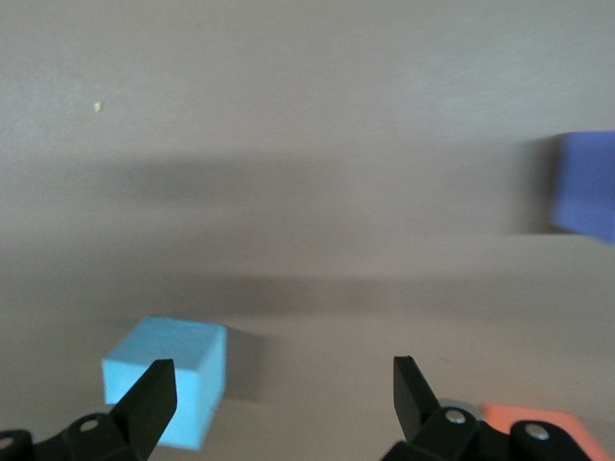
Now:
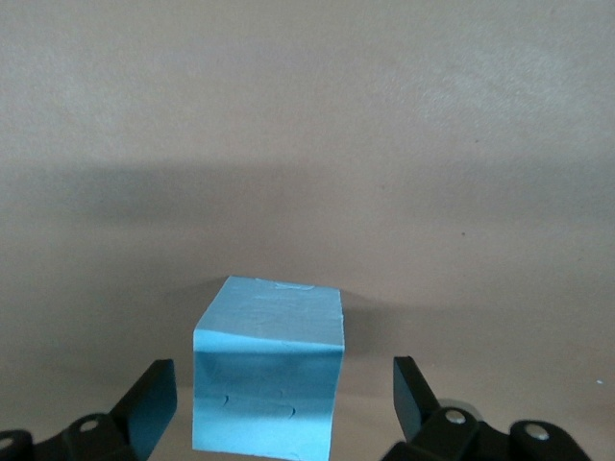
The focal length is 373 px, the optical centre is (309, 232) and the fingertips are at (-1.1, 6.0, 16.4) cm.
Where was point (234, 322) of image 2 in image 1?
[134, 355]
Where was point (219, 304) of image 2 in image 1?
[129, 341]
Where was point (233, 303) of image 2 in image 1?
[138, 339]
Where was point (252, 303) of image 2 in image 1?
[152, 338]
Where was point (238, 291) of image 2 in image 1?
[148, 329]
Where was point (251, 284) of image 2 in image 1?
[161, 323]
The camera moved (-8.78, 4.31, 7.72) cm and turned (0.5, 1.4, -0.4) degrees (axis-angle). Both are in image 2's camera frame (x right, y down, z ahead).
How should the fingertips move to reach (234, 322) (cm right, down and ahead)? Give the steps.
Same point in image 1: (134, 355)
Lens distortion: small
With the camera's turn undone = (134, 355) rotated by (-0.5, -1.4, 0.4) degrees = (121, 359)
Shift in x = 121 - 234 = -113 px
Pixels from centre = 121 - 309 = -188 px
Depth = (focal length * move right - pixels from centre * move ahead) / shift = (373 * (-8.78) - (-188) * 7.72) / (-113) = (-3274.94 - (-1451.36)) / (-113) = -1823.58 / (-113) = 16.1 cm
Right of the camera = (x - centre x) * depth / focal length = (234 - 309) * 16.1 / 373 = -3.2 cm
Down from the camera = (y - centre y) * depth / focal length = (322 - 232) * 16.1 / 373 = 3.9 cm
From the fingertips = (right, down, depth) - fingertips = (-3.2, 3.9, 16.1) - (-1.1, 6.0, 16.4) = (-2.1, -2.1, -0.3) cm
Between the fingers? no
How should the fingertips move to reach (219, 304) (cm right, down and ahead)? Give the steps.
Same point in image 1: (129, 341)
Lens distortion: small
With the camera's turn undone = (129, 341) rotated by (-0.5, -1.4, 0.4) degrees = (116, 345)
Shift in x = 116 - 219 = -103 px
Pixels from centre = 116 - 309 = -193 px
Depth = (focal length * move right - pixels from centre * move ahead) / shift = (373 * (-8.78) - (-193) * 7.72) / (-103) = (-3274.94 - (-1489.96)) / (-103) = -1784.98 / (-103) = 17.3 cm
Right of the camera = (x - centre x) * depth / focal length = (219 - 309) * 17.3 / 373 = -4.2 cm
Down from the camera = (y - centre y) * depth / focal length = (304 - 232) * 17.3 / 373 = 3.3 cm
From the fingertips = (right, down, depth) - fingertips = (-4.2, 3.3, 17.3) - (-1.1, 6.0, 16.4) = (-3.1, -2.7, 0.9) cm
Between the fingers? no
